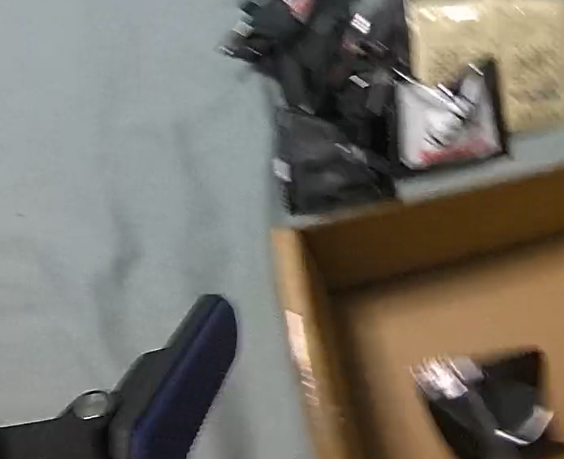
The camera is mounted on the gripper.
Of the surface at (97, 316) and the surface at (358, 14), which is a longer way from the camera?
surface at (358, 14)
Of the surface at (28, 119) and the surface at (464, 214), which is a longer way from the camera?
surface at (28, 119)
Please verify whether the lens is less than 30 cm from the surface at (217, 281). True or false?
true
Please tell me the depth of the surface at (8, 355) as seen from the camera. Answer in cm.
27.1
